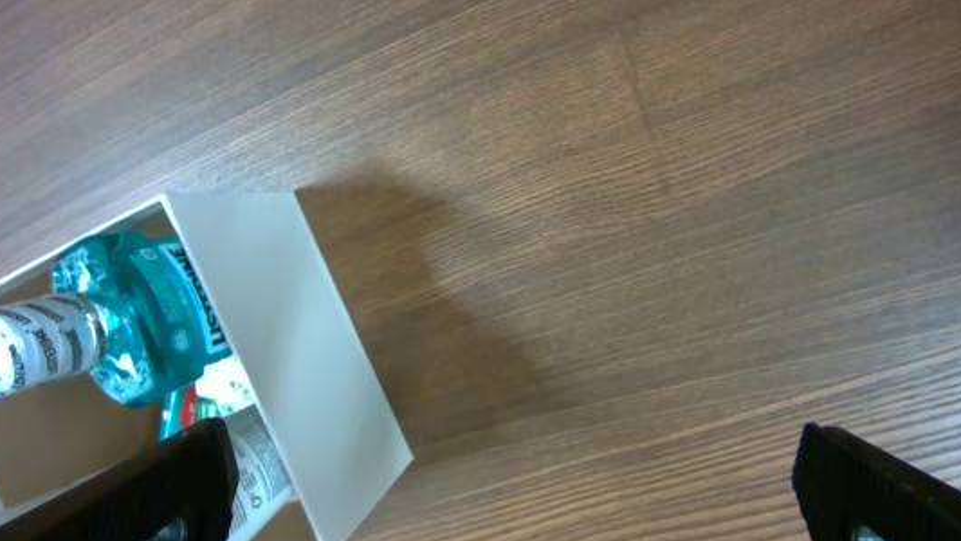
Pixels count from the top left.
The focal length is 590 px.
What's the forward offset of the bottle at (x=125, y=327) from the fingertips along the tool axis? Still 12.5 cm.
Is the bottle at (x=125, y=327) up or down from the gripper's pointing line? Shift down.
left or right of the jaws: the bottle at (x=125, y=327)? The bottle at (x=125, y=327)? left.
